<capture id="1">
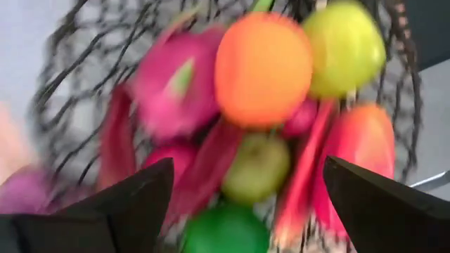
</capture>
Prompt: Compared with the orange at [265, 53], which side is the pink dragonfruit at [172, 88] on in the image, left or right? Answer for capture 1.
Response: Left.

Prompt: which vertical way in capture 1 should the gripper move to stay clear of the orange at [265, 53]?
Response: Down.

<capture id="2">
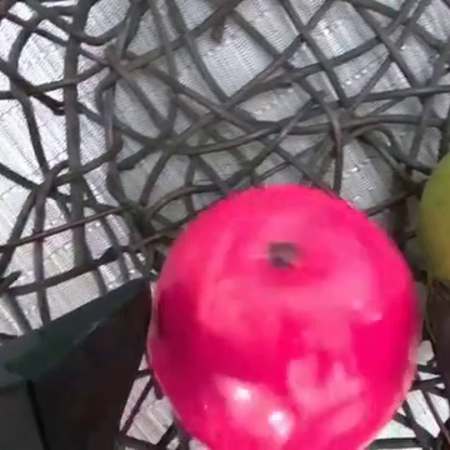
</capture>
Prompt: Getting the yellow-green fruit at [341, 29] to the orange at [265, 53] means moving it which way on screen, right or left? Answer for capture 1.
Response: Left.

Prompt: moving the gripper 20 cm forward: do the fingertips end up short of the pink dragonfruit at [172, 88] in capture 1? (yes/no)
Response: No.

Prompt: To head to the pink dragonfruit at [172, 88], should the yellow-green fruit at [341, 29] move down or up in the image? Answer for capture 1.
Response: Down.

